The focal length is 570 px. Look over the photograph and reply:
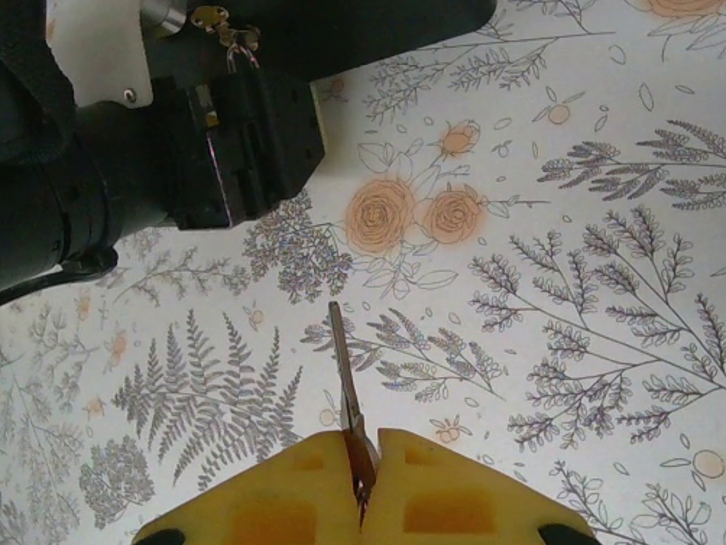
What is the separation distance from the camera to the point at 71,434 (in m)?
0.391

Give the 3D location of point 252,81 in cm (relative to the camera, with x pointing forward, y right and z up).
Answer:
(23.4, -4.7, 8.1)

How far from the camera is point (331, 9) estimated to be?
0.836 ft

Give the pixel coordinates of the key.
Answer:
(344, 366)

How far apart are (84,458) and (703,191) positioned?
0.387 m

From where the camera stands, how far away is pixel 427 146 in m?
0.282

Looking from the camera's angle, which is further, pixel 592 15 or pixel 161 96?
pixel 592 15

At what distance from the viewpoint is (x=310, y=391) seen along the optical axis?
290 millimetres

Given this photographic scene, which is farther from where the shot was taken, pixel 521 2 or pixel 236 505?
pixel 521 2

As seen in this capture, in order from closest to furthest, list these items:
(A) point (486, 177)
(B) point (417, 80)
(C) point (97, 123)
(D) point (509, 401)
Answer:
(C) point (97, 123)
(D) point (509, 401)
(A) point (486, 177)
(B) point (417, 80)

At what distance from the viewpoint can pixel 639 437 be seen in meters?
0.207

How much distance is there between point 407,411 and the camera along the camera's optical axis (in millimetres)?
258

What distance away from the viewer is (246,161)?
24.0 cm

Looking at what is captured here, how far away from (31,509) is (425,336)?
32.6 cm

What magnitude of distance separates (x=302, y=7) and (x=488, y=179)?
11.6 centimetres

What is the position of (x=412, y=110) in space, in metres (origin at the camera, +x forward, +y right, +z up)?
(0.292, 0.026, 0.084)

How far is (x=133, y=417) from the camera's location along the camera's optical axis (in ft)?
1.177

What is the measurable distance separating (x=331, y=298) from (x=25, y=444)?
29.1 cm
